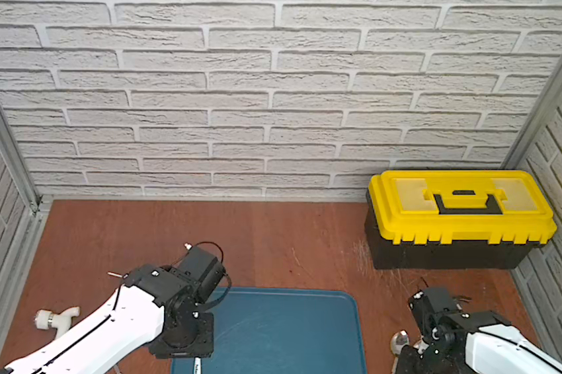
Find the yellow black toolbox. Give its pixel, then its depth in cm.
(418, 219), 97.2 cm
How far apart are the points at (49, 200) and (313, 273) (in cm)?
70.6
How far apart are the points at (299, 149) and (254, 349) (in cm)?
49.3
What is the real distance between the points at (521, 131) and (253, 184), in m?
0.631
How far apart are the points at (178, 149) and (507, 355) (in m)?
0.829
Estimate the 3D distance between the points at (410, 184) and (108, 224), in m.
0.709
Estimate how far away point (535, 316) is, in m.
1.079
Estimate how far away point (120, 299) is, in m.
0.563
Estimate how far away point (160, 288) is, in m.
0.593
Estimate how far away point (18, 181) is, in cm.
118.1
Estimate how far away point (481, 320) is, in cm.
64.3
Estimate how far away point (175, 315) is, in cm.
59.9
